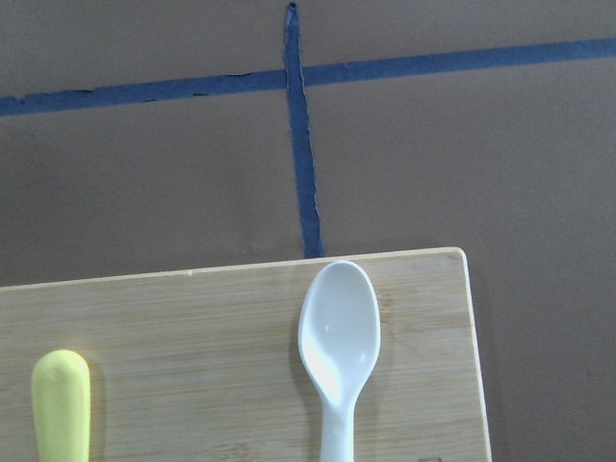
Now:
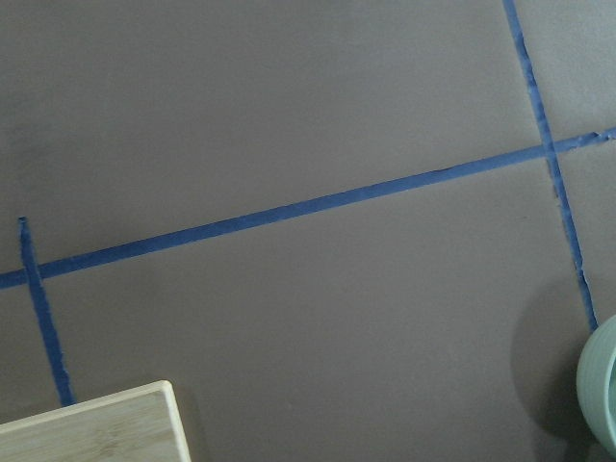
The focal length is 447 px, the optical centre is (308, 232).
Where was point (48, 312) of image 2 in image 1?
[307, 129]
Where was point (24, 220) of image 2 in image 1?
[295, 8]
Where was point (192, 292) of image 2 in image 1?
[499, 134]
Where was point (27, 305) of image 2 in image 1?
[282, 116]
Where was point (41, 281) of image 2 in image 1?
[305, 88]
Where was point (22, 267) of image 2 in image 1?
[284, 66]
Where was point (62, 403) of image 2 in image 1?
[306, 254]
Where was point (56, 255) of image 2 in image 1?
[326, 58]
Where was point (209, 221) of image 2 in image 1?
[531, 43]
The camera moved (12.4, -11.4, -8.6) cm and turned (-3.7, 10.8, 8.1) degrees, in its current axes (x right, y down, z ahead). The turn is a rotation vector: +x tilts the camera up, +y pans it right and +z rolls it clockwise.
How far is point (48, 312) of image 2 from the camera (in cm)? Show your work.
Match in image 1: (307, 129)
Lens distortion: small
Without the rotation = (307, 129) rotated by (3.7, -10.8, -8.1) degrees = (204, 103)
Disparity in y = 103 − 312 = -209 px
Pixels from centre = 103 − 232 = -129 px
Depth = (focal length × move down − pixels from centre × move ahead) / disparity = (447 × (-11.4) − (-129) × (-8.6)) / (-209) = (-5095.8 − 1109.4) / (-209) = -6205.2 / (-209) = 29.7 cm
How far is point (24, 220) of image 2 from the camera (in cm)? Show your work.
Match in image 1: (295, 8)
Lens distortion: small
Without the rotation = (295, 8) rotated by (3.7, -10.8, -8.1) degrees = (171, -27)
Disparity in y = -27 − 220 = -247 px
Pixels from centre = -27 − 232 = -259 px
Depth = (focal length × move down − pixels from centre × move ahead) / disparity = (447 × (-11.4) − (-259) × (-8.6)) / (-247) = (-5095.8 − 2227.4) / (-247) = -7323.2 / (-247) = 29.6 cm
